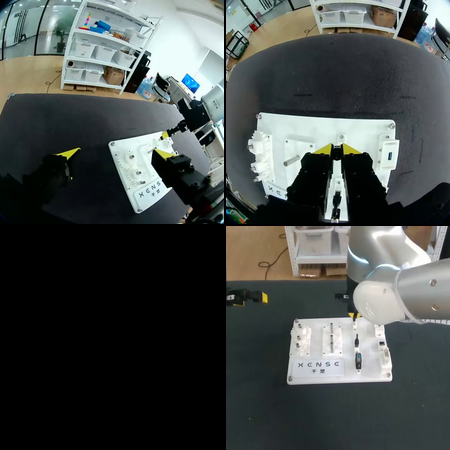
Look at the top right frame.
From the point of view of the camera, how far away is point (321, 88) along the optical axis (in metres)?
0.183

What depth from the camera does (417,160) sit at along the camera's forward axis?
14.3 cm

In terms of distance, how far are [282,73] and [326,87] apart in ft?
0.402

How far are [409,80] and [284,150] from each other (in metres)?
0.298

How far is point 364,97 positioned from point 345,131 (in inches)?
2.74

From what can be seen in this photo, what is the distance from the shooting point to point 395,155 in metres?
0.125

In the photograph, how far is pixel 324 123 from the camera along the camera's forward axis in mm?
165

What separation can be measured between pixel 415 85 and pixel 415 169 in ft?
0.632

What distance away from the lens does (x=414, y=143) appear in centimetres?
15.1

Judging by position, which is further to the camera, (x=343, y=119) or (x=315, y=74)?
(x=315, y=74)

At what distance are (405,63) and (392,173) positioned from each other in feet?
0.821

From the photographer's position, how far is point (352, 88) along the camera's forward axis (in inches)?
7.00

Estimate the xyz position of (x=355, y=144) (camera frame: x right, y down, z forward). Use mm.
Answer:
(28, 54, 155)

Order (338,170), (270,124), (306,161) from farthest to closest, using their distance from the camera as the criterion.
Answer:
(270,124), (338,170), (306,161)

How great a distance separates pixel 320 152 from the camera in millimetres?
86

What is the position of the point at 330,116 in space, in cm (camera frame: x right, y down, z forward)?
(-1.4, 0.8, 17.4)

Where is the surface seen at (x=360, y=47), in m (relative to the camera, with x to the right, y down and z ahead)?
(0.052, -0.151, 0.191)

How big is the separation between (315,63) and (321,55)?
0.025 meters

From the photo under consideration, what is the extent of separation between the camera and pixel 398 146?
127 millimetres

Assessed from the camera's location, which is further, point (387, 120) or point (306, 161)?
point (387, 120)

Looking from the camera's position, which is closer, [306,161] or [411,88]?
[306,161]

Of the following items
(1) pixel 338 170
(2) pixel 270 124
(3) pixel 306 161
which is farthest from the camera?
(2) pixel 270 124

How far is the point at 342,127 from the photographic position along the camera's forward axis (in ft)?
0.529
